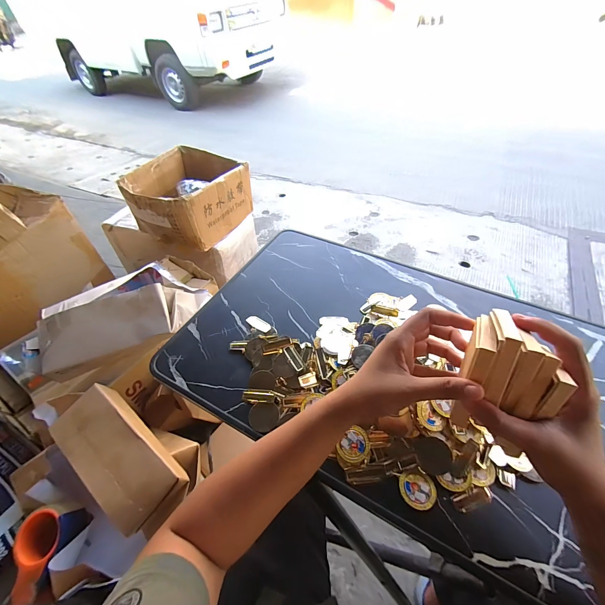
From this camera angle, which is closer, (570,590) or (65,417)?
(570,590)

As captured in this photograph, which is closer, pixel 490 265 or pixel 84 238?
pixel 84 238

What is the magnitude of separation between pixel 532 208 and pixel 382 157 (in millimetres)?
1143

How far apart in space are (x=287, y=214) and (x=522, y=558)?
207.5 cm

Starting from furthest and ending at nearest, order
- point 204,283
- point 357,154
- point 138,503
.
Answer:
1. point 357,154
2. point 204,283
3. point 138,503

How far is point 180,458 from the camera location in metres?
0.628

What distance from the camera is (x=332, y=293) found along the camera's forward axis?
0.513m

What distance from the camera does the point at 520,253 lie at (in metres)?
1.756

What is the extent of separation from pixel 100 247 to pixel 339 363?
232.5 centimetres

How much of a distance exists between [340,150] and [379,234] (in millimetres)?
1073

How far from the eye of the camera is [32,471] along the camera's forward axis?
56.5cm

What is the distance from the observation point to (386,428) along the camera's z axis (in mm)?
343

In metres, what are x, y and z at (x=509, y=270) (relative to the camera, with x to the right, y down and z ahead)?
(1.158, -0.181, 1.660)

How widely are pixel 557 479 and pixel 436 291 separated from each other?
1.114 feet

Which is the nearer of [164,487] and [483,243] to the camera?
[164,487]

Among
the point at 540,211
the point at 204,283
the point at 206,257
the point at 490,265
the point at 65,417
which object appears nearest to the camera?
the point at 65,417

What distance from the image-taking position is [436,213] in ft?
6.611

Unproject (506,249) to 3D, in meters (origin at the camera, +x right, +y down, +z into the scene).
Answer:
(1.228, -0.321, 1.785)

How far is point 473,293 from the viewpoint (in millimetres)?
521

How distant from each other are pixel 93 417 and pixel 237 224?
84.6cm

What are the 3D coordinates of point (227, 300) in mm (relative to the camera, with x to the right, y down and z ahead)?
(-128, -3, 499)

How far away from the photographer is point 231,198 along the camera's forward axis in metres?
1.121

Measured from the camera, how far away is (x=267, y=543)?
43.9cm
